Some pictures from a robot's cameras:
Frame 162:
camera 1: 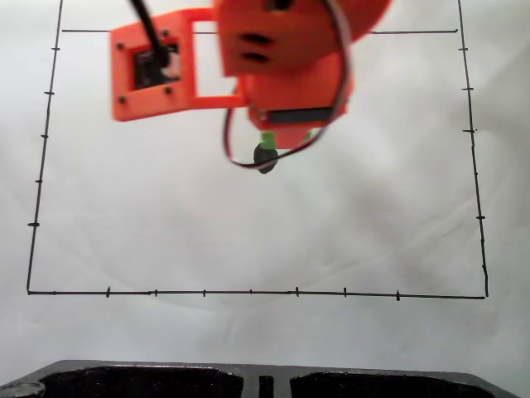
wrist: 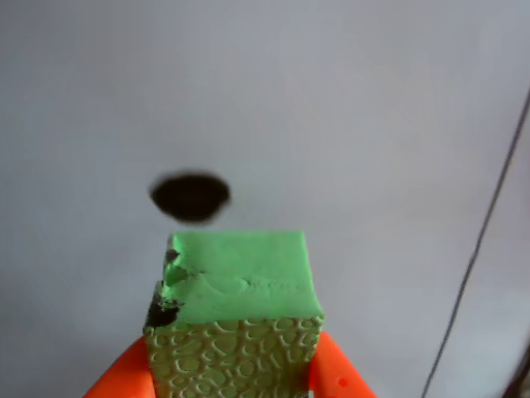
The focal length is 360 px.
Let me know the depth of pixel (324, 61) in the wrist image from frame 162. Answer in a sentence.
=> The camera is separated from pixel (324, 61) in the wrist image from frame 162 by 4.5 inches.
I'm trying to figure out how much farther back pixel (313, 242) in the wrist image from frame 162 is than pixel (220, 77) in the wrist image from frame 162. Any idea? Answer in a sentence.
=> The depth of pixel (313, 242) in the wrist image from frame 162 exceeds that of pixel (220, 77) in the wrist image from frame 162 by 1.2 inches.
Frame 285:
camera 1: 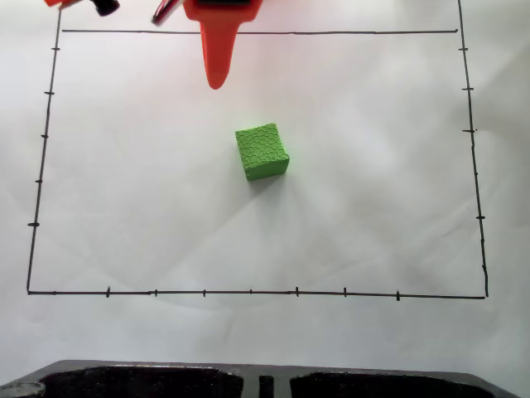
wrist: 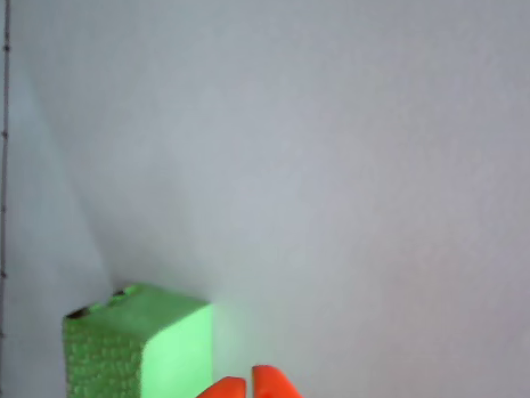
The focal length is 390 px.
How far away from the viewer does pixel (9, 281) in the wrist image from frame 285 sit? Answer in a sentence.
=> From where the picture was taken, pixel (9, 281) in the wrist image from frame 285 is about 7.4 inches away.
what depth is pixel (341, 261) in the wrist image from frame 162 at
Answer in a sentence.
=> Pixel (341, 261) in the wrist image from frame 162 lies at roughly 6.0 inches from the camera.
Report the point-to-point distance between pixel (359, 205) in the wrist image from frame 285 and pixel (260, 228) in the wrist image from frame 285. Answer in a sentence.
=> The actual distance between pixel (359, 205) in the wrist image from frame 285 and pixel (260, 228) in the wrist image from frame 285 is close to 1.3 inches.
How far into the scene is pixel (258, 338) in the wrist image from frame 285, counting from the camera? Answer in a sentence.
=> Seen from the camera, pixel (258, 338) in the wrist image from frame 285 lies at a depth of 5.1 inches.
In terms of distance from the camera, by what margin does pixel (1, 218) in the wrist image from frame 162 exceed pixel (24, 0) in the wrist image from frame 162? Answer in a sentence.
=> Along the viewing axis, pixel (1, 218) in the wrist image from frame 162 lies beyond pixel (24, 0) in the wrist image from frame 162 by 1.2 inches.
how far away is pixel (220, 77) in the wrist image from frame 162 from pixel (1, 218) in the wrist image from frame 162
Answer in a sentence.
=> The actual distance between pixel (1, 218) in the wrist image from frame 162 and pixel (220, 77) in the wrist image from frame 162 is close to 3.7 inches.
